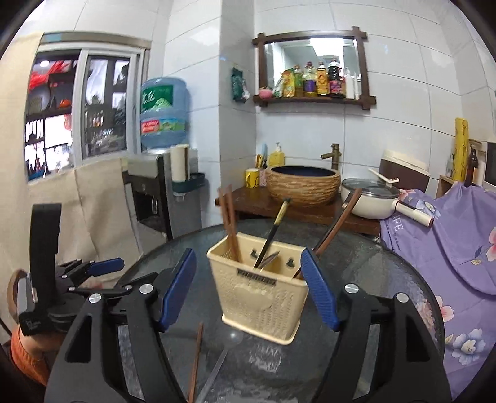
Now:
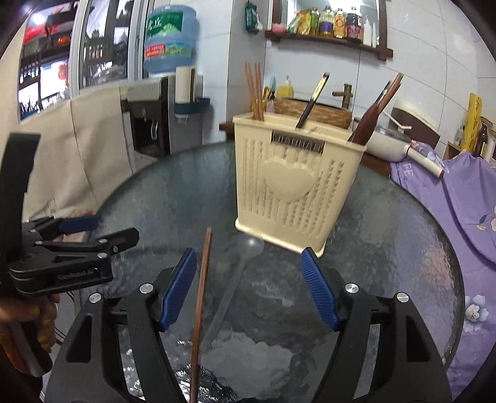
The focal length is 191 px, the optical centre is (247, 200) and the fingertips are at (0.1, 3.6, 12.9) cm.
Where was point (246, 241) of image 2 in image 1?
[229, 334]
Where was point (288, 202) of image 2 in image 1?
[257, 310]
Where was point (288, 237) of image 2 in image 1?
[262, 330]
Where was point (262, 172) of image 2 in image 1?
[234, 292]
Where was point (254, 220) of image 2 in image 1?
[235, 318]
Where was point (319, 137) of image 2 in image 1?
[271, 276]
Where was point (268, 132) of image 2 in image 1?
[234, 268]
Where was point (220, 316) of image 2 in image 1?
[208, 385]
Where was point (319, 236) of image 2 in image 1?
[285, 330]
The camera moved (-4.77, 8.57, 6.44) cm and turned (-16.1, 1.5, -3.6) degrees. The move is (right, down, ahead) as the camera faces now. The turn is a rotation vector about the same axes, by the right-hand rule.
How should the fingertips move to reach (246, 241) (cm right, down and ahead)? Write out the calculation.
Match in image 1: (229, 334)
Lens distortion: too large to triangulate
Depth by eye ≈ 26.1 cm
Right of the camera ≈ -0.1 cm
Down from the camera ≈ 5.8 cm
Offset = (right, down, depth) − fingertips = (-0.1, 5.8, 26.1) − (0.1, 3.6, 12.9) = (-0.2, 2.2, 13.2) cm
If I closed now, would that point be between the fingertips? no
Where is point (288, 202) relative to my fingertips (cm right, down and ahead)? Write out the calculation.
Match in image 1: (257, 310)
Lens distortion: too large to triangulate
Depth by eye ≈ 21.8 cm
Right of the camera = (x − centre x) × depth ÷ focal length = (288 − 247) × 21.8 ÷ 191 = 4.7 cm
Down from the camera = (y − centre y) × depth ÷ focal length = (202 − 200) × 21.8 ÷ 191 = 0.2 cm
Offset = (right, down, depth) − fingertips = (4.7, 0.2, 21.8) − (0.1, 3.6, 12.9) = (4.6, -3.4, 8.9) cm
If I closed now, would that point be between the fingertips? no
